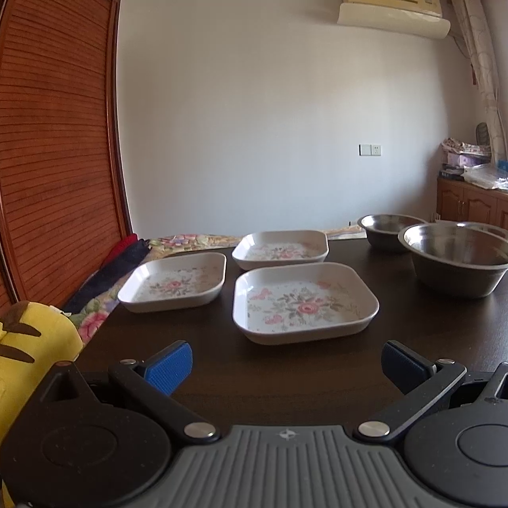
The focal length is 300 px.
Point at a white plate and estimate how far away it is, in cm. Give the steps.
Pixel: (311, 301)
Edges: (233, 309), (374, 296)
Apparent span = sqrt((374 - 233)^2 + (309 - 296)^2) = 142 px
True span: about 15.3 cm
Depth = focal length * true span / apparent span = 300 * 15.3 / 142 = 32.3 cm
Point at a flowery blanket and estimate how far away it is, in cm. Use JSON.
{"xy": [92, 315], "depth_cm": 70.1}
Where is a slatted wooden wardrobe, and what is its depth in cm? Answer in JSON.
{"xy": [48, 206], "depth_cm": 69.8}
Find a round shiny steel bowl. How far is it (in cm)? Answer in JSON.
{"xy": [487, 256], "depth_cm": 35.9}
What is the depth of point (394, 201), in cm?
222.4
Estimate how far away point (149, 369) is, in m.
0.103
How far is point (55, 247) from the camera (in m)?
0.742
